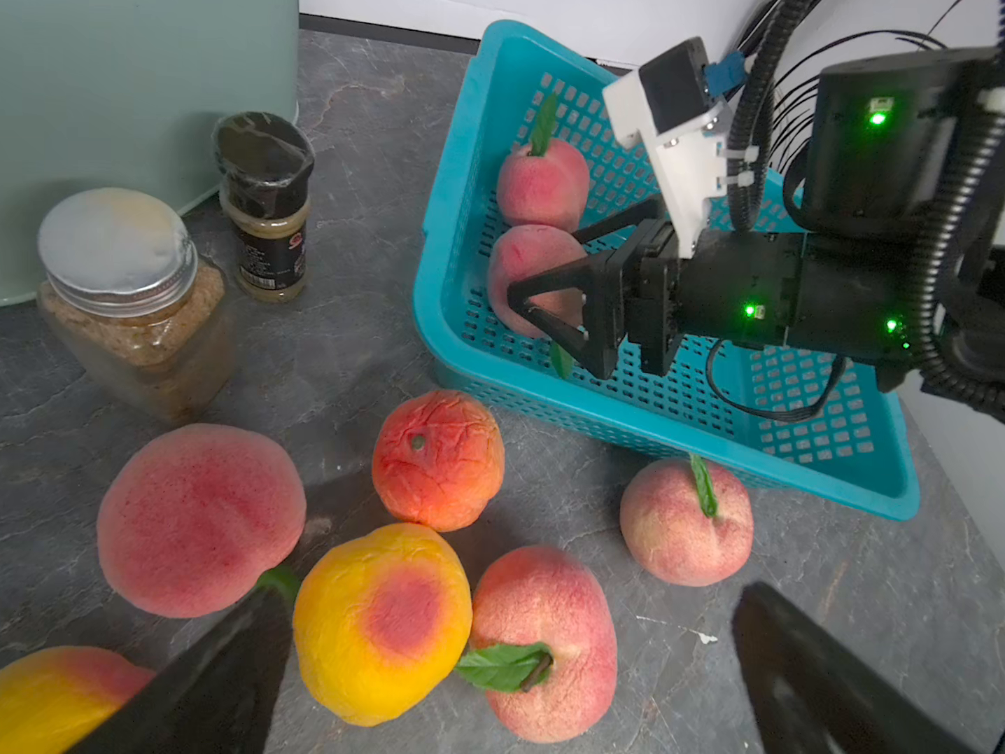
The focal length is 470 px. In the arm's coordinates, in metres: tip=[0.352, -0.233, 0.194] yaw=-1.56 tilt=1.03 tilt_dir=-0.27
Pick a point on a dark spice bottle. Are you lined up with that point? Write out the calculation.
Dark spice bottle: pixel (266, 204)
Going straight down, the gripper lands at: (387, 609)
Gap right in the image ≈ -0.078 m
Gap up in the image ≈ 0.152 m
Image right, in the arm's axes = (cos(yaw), sin(yaw)) = (cos(-1.56), sin(-1.56)) = (0.011, -1.000)
Image up, in the arm's axes = (-sin(yaw), cos(yaw)) = (1.000, 0.011)
Move = gap right × image right + gap up × image up = -0.078 × (0.011, -1.000) + 0.152 × (1.000, 0.011) = (0.151, 0.080) m
New position = tip + move = (0.352, -0.233) + (0.151, 0.080) = (0.503, -0.153) m
Length of the move = √(0.151² + 0.080²) = 0.171 m
Lined up (within 0.02 m)? 0.171 ≥ 0.02, so no
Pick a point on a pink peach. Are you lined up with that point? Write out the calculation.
Pink peach: pixel (523, 264)
Going straight down, the gripper lands at: (387, 609)
Gap right in the image ≈ 0.062 m
Gap up in the image ≈ 0.177 m
Image right, in the arm's axes = (cos(yaw), sin(yaw)) = (cos(-1.56), sin(-1.56)) = (0.011, -1.000)
Image up, in the arm's axes = (-sin(yaw), cos(yaw)) = (1.000, 0.011)
Move = gap right × image right + gap up × image up = 0.062 × (0.011, -1.000) + 0.177 × (1.000, 0.011) = (0.178, -0.060) m
New position = tip + move = (0.352, -0.233) + (0.178, -0.060) = (0.530, -0.293) m
Length of the move = √(0.178² + (-0.060)²) = 0.188 m
Lined up (within 0.02 m)? 0.188 ≥ 0.02, so no
